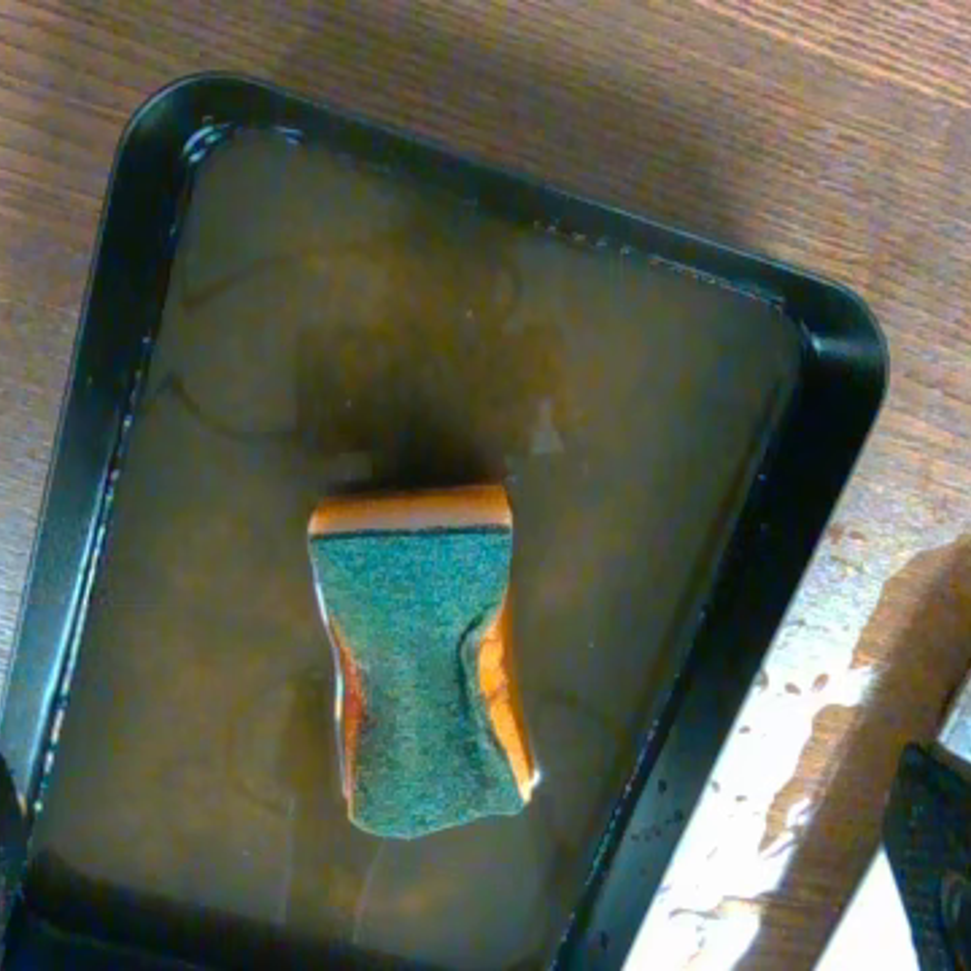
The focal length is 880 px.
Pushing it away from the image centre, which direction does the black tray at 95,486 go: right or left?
left

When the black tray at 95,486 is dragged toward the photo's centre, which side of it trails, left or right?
left

